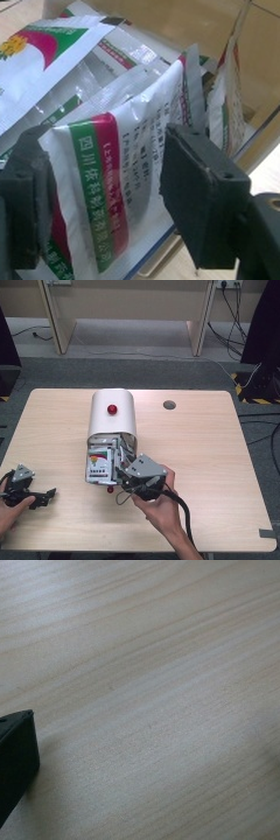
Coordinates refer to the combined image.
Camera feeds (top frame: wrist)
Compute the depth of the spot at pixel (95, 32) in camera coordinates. 4.6 in
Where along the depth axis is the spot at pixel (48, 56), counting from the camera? 4.6 in
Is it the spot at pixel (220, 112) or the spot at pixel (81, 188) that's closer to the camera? The spot at pixel (81, 188)
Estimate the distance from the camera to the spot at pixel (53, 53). 4.6 in
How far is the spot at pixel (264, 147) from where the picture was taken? 5.5 in
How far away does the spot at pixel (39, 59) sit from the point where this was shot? 4.6 in
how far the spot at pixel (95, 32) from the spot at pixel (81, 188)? 2.4 in
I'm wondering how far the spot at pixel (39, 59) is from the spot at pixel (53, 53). 0.2 in
